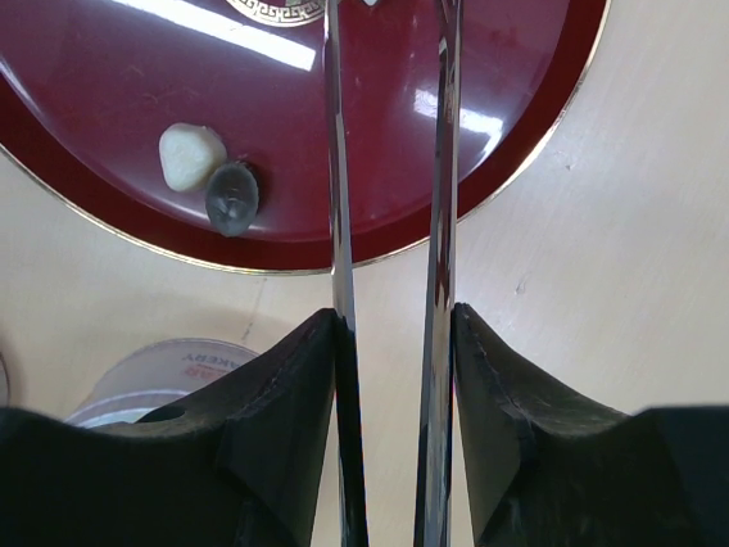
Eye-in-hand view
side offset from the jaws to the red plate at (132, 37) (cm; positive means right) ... -12.3
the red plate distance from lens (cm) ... 23.0
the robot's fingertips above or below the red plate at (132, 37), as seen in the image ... below
